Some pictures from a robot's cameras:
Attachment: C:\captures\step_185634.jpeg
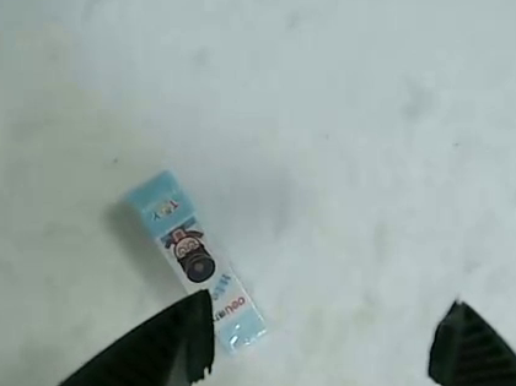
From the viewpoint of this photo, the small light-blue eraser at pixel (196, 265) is 170mm away.
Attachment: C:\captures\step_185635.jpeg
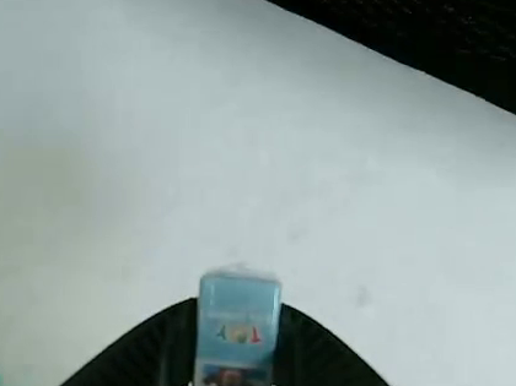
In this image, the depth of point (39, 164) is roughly 321mm.
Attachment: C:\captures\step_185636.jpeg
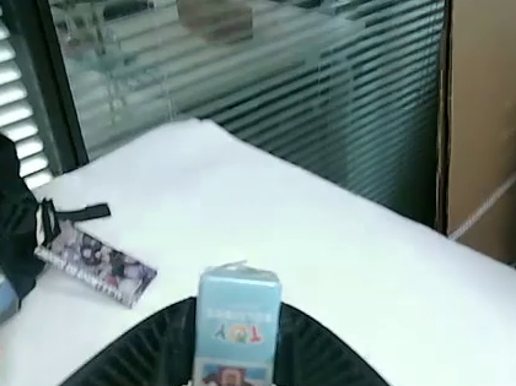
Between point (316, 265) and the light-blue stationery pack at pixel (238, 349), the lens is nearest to the light-blue stationery pack at pixel (238, 349).
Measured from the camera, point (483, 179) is 1202mm away.
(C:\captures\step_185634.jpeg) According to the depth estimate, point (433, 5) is 205mm from the camera.
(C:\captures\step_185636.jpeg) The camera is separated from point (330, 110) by 994mm.
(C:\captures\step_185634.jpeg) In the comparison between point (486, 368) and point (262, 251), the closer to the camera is point (486, 368).
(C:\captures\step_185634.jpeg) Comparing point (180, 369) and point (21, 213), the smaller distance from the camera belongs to point (180, 369).
